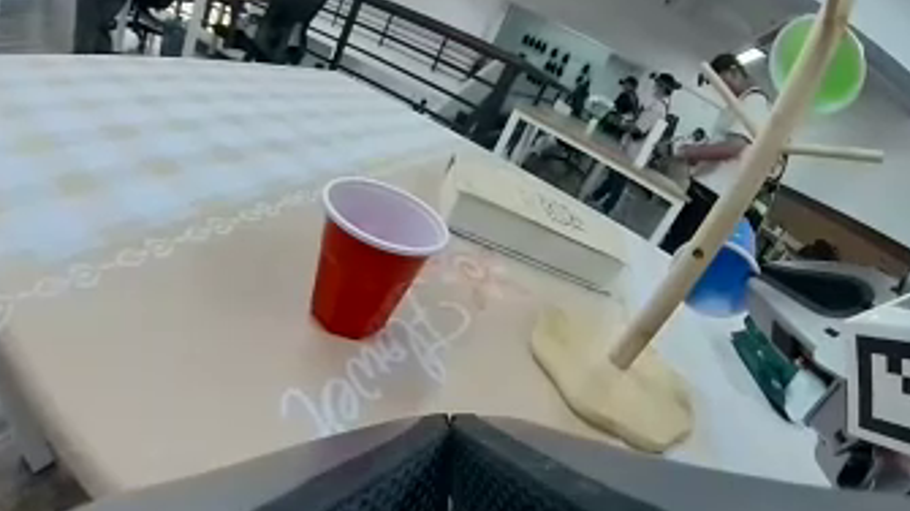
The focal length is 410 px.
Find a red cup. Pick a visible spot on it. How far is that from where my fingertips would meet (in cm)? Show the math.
Where the fingertips would meet: at (471, 409), depth ≈ 11.0 cm
Red cup: at (370, 254), depth ≈ 20.0 cm
Forward = object depth - fingertip depth = 20.0 - 11.0 = 9.0 cm
Right of the fingertips ≈ -4.4 cm
Down from the fingertips ≈ -3.7 cm
Total distance = sqrt(forward^2 + right^2 + down^2) = sqrt(9.0^2 + (-4.4)^2 + (-3.7)^2) = 10.7 cm
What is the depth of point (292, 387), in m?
0.189
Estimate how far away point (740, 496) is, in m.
0.059
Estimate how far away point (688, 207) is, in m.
2.293
